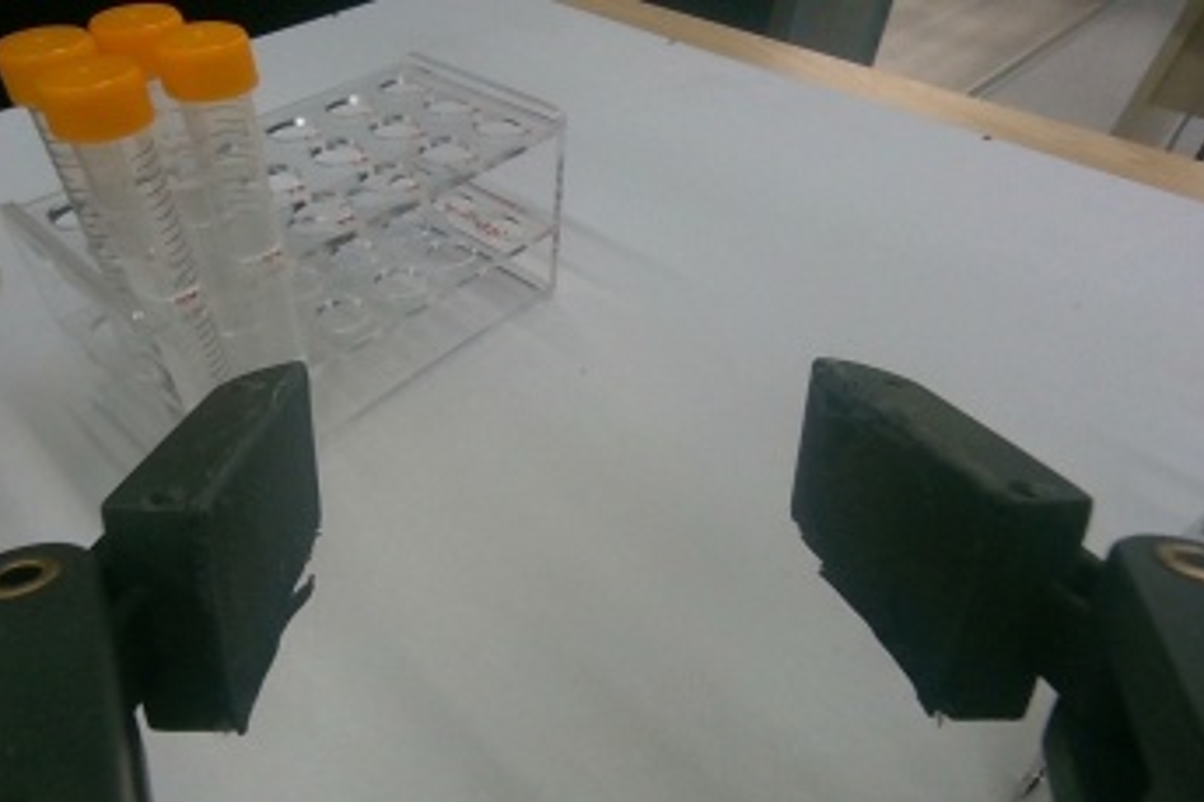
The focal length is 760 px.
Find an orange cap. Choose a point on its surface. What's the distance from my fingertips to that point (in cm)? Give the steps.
Where the fingertips would meet: pixel (563, 464), depth ≈ 11.2 cm
Orange cap: pixel (208, 61), depth ≈ 16.2 cm
Ahead = object depth - fingertip depth = 16.2 - 11.2 = 5.0 cm
Right of the fingertips ≈ -7.2 cm
Down from the fingertips ≈ -8.3 cm
Distance = √(ahead² + right² + down²) = √(5.0² + (-7.2)² + (-8.3)²) = 12.1 cm
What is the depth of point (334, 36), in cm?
50.1
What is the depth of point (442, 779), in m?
0.172
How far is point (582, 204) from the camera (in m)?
0.348
